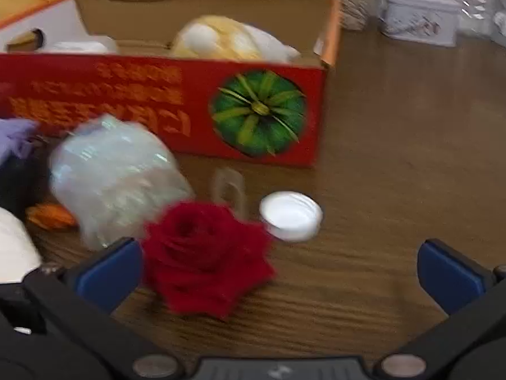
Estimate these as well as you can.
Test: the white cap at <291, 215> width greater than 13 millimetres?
yes
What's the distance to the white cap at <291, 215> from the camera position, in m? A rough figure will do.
around 0.22 metres
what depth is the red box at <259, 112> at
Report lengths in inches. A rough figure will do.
around 10 inches
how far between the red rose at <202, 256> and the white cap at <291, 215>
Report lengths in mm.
around 69 millimetres
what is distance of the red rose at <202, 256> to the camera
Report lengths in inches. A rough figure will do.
around 6 inches
